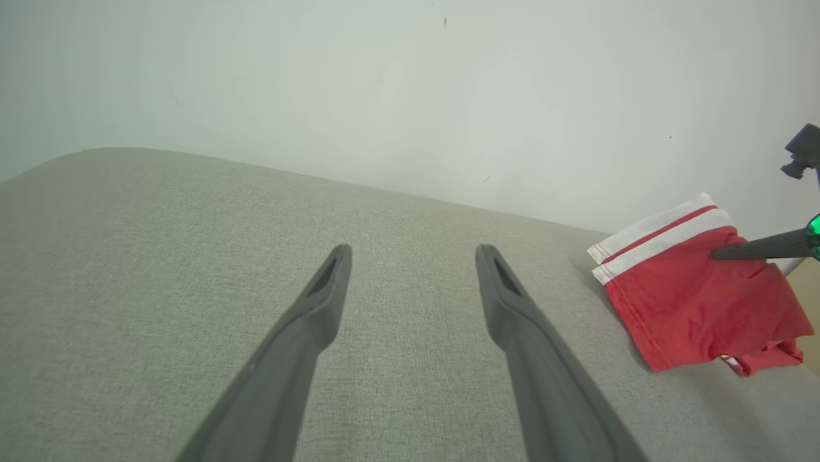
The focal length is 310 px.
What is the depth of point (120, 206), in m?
0.28
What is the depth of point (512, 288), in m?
0.08
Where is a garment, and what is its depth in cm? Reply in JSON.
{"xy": [691, 302], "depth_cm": 29.0}
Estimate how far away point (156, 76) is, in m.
0.47
